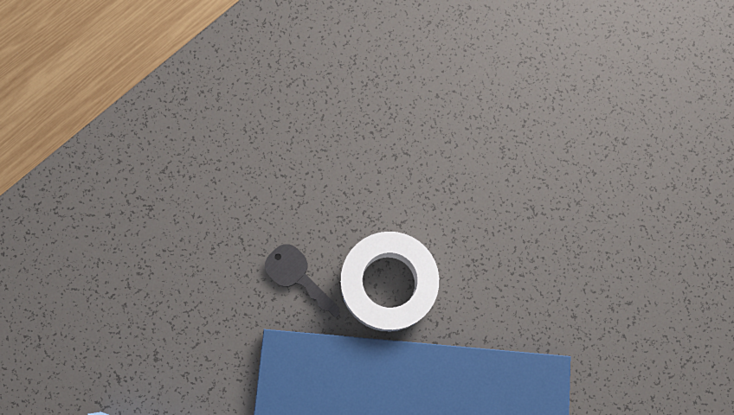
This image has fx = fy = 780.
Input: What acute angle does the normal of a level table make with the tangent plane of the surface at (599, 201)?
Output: 90 deg
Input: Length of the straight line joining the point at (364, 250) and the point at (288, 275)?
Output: 0.05 m
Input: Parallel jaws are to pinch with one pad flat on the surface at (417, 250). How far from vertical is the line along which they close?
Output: 0 deg
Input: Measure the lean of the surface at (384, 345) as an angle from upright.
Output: 89 deg
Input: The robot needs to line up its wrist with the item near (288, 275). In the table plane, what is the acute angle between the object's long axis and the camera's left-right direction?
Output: 45 deg
